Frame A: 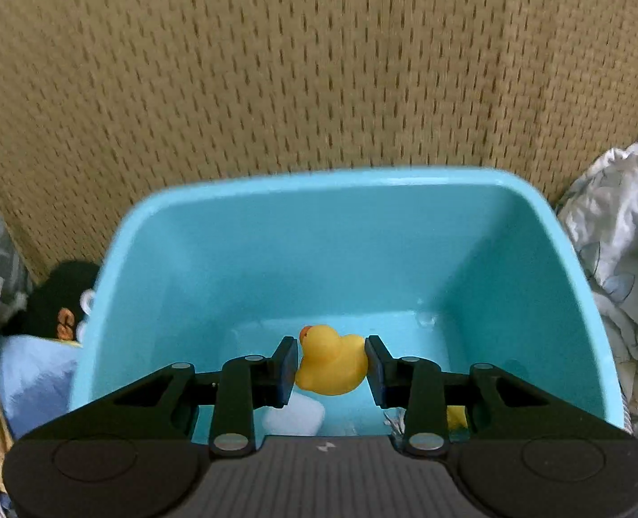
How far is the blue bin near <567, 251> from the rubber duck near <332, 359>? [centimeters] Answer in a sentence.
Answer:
In the real scene, the blue bin near <567, 251> and the rubber duck near <332, 359> are separated by 13.9 centimeters, point to point.
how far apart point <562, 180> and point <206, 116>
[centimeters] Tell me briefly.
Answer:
The distance from point <562, 180> to point <206, 116> is 34.2 centimeters.
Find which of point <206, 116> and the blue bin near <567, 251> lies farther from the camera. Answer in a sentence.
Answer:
Checking point <206, 116> against the blue bin near <567, 251>, the farther from the camera turns out to be point <206, 116>.
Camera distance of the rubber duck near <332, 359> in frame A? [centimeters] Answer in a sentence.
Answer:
Seen from the camera, the rubber duck near <332, 359> in frame A lies at a depth of 12.7 centimeters.
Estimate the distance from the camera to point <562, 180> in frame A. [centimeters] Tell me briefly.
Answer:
Point <562, 180> in frame A sits 27.2 centimeters from the camera.
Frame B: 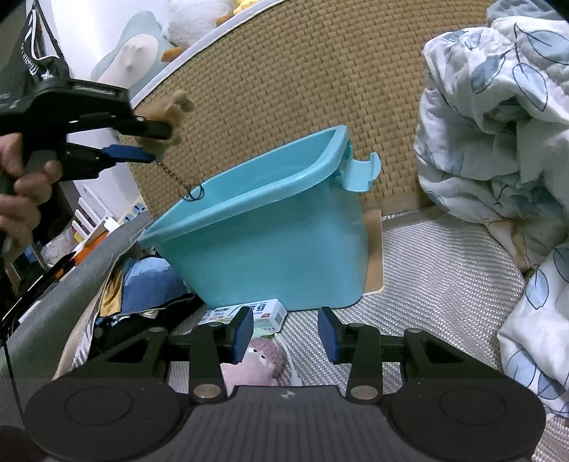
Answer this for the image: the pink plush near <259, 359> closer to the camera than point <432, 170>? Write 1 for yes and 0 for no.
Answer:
1
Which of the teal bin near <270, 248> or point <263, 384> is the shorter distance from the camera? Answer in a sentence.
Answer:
Looking at the teal bin near <270, 248> and point <263, 384>, the camera sits closer to point <263, 384>.
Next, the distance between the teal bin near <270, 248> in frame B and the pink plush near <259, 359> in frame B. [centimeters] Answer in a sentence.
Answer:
The 3D distance between the teal bin near <270, 248> in frame B and the pink plush near <259, 359> in frame B comes to 10.1 centimeters.
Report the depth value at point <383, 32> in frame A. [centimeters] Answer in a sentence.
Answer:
The z-distance from the camera to point <383, 32> in frame A is 19.6 centimeters.
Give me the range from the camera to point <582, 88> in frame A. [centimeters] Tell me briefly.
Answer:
The depth of point <582, 88> in frame A is 21.3 centimeters.
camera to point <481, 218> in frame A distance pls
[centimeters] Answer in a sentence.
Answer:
Looking through the camera, point <481, 218> in frame A is about 19.7 centimeters away.
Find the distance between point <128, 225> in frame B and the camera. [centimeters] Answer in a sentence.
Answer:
The distance between the camera and point <128, 225> in frame B comes out to 55.8 centimeters.
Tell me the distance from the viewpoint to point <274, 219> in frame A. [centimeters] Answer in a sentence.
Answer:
The estimated depth of point <274, 219> in frame A from the camera is 20.1 centimeters.
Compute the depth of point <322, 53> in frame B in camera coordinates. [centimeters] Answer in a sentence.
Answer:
Point <322, 53> in frame B has a depth from the camera of 33.5 centimeters.
